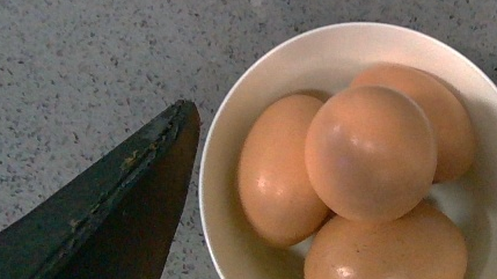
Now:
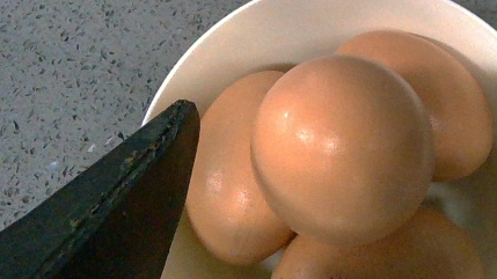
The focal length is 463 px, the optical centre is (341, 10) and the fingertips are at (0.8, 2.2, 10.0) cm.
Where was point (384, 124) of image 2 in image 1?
[405, 135]
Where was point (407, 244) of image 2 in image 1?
[412, 227]
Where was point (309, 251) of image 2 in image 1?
[340, 232]
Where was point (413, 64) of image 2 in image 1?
[417, 93]
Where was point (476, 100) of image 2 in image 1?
[463, 121]
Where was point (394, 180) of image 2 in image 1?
[411, 173]
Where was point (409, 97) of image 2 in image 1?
[422, 117]
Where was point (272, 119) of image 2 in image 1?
[324, 131]
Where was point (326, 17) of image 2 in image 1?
[344, 54]
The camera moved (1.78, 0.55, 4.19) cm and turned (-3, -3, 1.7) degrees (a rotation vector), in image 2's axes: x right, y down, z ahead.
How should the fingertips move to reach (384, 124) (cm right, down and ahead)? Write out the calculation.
Match in image 1: (405, 135)
Lens distortion: small
Corrected for the turn = (405, 135) rotated by (3, 3, -1.7) degrees = (432, 108)
Parallax in x = 432 - 384 = 48 px
Pixels from centre = 432 - 341 = 91 px
Depth = (focal length * move right - pixels from centre * move ahead) / parallax = (463 * 1.78 - 91 * 4.19) / 48 = (824.14 - 381.29) / 48 = 442.85 / 48 = 9.2 cm
Right of the camera = (x - centre x) * depth / focal length = (384 - 341) * 9.2 / 463 = 0.9 cm
Down from the camera = (y - centre y) * depth / focal length = (124 - 10) * 9.2 / 463 = 2.3 cm
Offset = (right, down, depth) - fingertips = (0.9, 2.3, 9.2) - (0.8, 2.2, 10.0) = (0.1, 0.1, -0.8) cm
If I closed now, would that point be between the fingertips? yes
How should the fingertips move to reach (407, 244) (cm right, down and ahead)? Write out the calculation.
Match in image 1: (412, 227)
Lens distortion: small
Corrected for the turn = (412, 227) rotated by (3, 3, -1.7) degrees = (441, 198)
Parallax in y = 198 - 244 = -46 px
Pixels from centre = 198 - 10 = 188 px
Depth = (focal length * move down - pixels from centre * move ahead) / parallax = (463 * 0.55 - 188 * 4.19) / (-46) = (254.65 - 787.72) / (-46) = -533.07 / (-46) = 11.6 cm
Right of the camera = (x - centre x) * depth / focal length = (407 - 341) * 11.6 / 463 = 1.7 cm
Down from the camera = (y - centre y) * depth / focal length = (244 - 10) * 11.6 / 463 = 5.9 cm
Offset = (right, down, depth) - fingertips = (1.7, 5.9, 11.6) - (0.8, 2.2, 10.0) = (0.9, 3.7, 1.6) cm
If I closed now, would that point be between the fingertips? no
